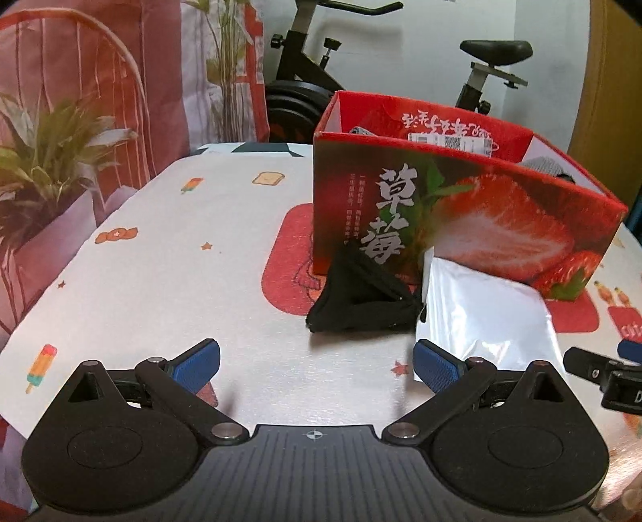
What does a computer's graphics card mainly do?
It mainly produces the images that are shown on the screen.
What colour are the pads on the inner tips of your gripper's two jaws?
The pads are blue.
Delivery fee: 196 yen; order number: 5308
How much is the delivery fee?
The delivery fee is 196 yen.
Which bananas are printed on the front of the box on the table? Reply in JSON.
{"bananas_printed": false, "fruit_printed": "strawberries"}
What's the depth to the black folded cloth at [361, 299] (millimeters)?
Around 218mm.
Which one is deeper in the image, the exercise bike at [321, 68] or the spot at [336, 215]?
The exercise bike at [321, 68].
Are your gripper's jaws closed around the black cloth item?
No, the jaws are open and the black cloth item is lying on the table beyond them.
